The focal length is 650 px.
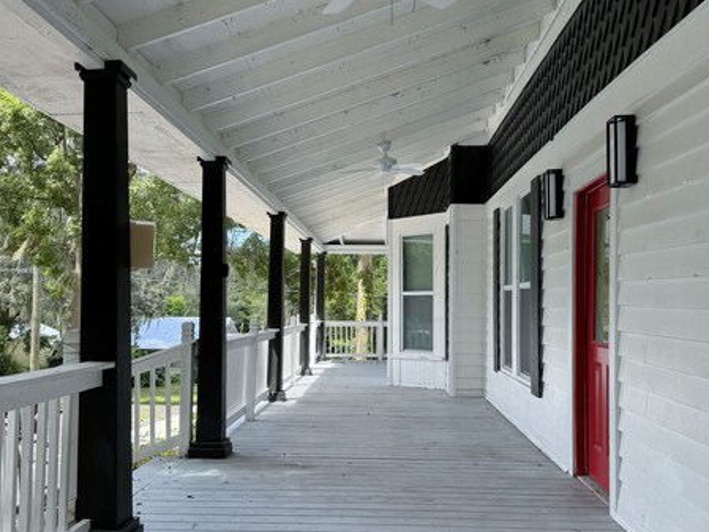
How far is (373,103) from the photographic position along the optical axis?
542 centimetres

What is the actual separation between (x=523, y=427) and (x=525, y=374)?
1.53 feet

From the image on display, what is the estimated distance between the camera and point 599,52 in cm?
367

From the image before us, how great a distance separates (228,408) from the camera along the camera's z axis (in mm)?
5746

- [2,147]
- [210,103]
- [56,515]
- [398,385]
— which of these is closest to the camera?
[56,515]

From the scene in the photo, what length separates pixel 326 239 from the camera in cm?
1313

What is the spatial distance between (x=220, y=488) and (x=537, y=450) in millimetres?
2502

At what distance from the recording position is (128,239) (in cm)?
323

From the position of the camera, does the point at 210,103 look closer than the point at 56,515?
No

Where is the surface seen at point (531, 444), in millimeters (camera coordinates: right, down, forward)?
(1466, 1479, 5283)

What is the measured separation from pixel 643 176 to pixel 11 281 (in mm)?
19870

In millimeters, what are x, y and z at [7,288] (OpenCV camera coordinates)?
(-10331, 674, 19467)

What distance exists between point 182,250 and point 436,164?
10469 mm

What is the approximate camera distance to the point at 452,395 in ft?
25.6

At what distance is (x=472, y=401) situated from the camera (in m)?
7.45

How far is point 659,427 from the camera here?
2.94 metres

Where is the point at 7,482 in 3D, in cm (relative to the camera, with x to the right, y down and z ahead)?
(-133, 83, 247)

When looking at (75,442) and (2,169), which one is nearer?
(75,442)

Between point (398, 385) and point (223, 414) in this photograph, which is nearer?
point (223, 414)

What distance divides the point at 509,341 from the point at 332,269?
1395 cm

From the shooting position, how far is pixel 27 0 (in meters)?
2.37

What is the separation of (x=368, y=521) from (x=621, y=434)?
1431 millimetres

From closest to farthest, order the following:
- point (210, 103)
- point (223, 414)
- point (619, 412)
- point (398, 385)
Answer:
point (619, 412)
point (210, 103)
point (223, 414)
point (398, 385)
